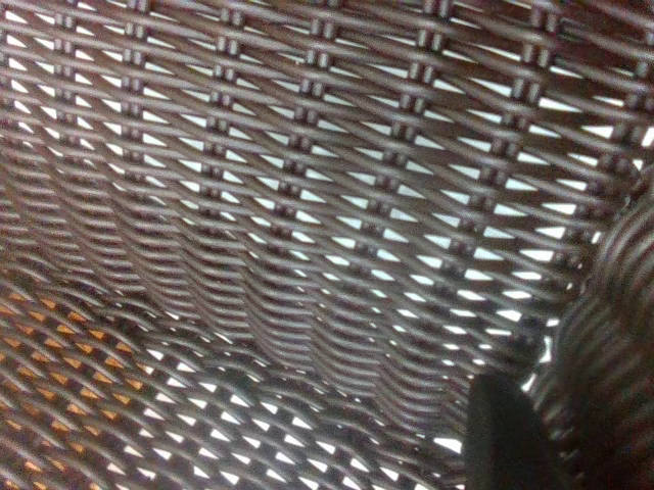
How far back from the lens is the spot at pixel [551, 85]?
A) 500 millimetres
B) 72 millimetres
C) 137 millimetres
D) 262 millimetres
C
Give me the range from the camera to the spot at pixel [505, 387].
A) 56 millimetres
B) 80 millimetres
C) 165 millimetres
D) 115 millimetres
D
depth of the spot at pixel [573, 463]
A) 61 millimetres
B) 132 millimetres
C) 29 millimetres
B
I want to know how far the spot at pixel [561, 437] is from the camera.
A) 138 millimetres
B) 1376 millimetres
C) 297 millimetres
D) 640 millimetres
A
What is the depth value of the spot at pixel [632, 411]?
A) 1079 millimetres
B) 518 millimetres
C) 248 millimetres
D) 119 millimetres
D
